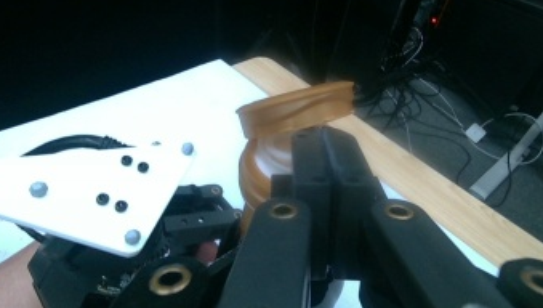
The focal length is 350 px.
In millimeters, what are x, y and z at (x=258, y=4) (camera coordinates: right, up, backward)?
(-45, 549, -1254)

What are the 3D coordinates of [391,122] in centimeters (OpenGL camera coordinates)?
(55.5, 14.4, -156.1)

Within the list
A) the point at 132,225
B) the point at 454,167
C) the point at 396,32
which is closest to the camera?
the point at 132,225

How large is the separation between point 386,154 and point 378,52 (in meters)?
1.15

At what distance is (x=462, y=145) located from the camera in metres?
1.49

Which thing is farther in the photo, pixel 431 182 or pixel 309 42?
pixel 309 42

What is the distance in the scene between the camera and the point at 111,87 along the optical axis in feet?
3.34

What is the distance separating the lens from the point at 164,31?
1.04m

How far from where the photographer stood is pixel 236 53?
1.32 m

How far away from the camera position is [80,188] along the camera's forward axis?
0.389 ft

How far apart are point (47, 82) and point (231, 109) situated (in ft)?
2.10

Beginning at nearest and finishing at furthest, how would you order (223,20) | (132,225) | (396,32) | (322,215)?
(322,215), (132,225), (223,20), (396,32)

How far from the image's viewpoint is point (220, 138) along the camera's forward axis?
1.488ft

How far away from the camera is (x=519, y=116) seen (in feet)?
4.59

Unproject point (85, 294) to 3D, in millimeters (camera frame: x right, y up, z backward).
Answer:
(-73, -56, -141)

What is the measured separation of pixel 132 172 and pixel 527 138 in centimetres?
161.0

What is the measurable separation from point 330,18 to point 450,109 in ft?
2.68

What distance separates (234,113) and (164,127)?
97mm

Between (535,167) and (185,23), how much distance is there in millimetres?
1518

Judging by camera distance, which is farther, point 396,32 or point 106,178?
point 396,32

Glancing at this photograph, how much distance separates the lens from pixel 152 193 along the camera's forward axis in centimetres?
13.2

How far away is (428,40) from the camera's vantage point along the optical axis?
67.55 inches

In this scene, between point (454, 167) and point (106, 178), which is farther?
point (454, 167)
